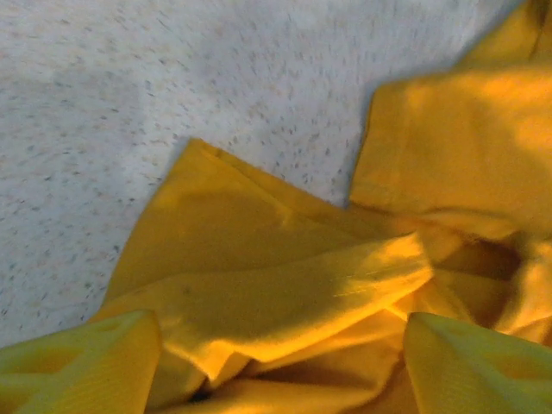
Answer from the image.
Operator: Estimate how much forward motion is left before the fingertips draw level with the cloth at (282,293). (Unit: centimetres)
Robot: 4.5
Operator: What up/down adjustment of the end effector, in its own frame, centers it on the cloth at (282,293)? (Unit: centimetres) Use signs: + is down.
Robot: 2.7
